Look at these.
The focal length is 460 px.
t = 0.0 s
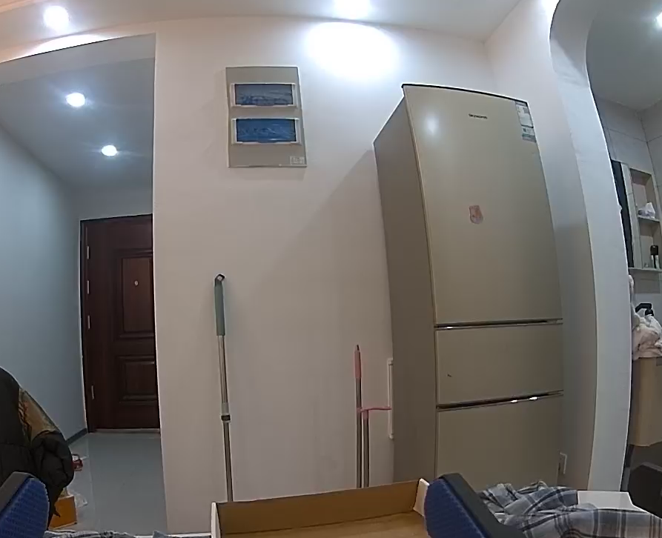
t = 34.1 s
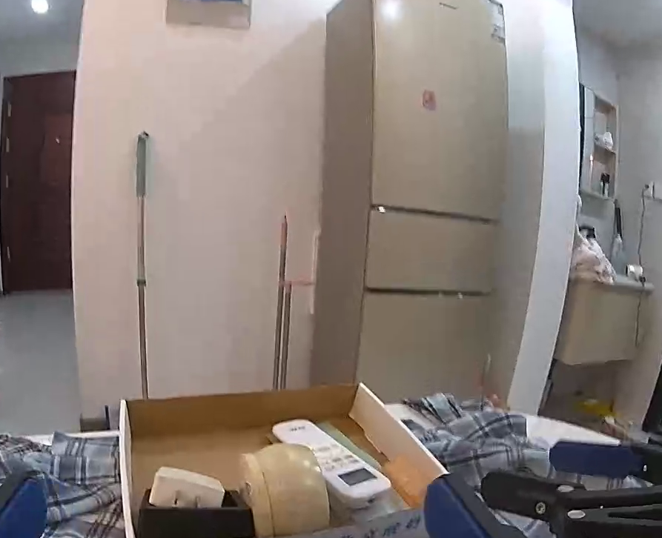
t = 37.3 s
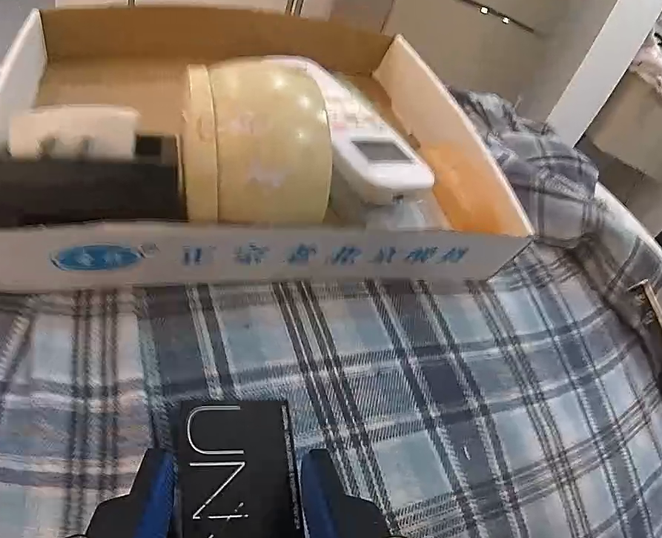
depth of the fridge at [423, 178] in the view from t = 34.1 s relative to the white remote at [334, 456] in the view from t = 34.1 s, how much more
roughly 1.02 meters
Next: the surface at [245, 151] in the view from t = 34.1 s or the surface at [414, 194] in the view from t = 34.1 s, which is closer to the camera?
the surface at [414, 194] in the view from t = 34.1 s
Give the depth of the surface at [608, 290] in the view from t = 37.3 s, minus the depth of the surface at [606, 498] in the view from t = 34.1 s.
0.13 meters
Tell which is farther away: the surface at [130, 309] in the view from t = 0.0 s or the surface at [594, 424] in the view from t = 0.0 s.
the surface at [130, 309] in the view from t = 0.0 s
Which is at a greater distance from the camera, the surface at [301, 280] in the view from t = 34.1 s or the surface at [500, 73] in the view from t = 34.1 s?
the surface at [301, 280] in the view from t = 34.1 s
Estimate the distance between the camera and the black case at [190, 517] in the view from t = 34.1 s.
roughly 0.23 meters
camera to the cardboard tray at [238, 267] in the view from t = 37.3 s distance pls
roughly 0.16 meters
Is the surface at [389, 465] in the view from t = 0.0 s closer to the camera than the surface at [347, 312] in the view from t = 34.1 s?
nope
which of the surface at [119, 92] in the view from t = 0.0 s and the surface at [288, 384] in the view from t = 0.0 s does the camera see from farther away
the surface at [119, 92] in the view from t = 0.0 s
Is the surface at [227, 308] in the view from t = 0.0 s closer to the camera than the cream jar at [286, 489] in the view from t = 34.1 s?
nope
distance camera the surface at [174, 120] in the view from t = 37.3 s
roughly 0.22 meters
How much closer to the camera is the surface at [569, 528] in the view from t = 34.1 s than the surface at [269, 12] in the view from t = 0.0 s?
1.83 meters
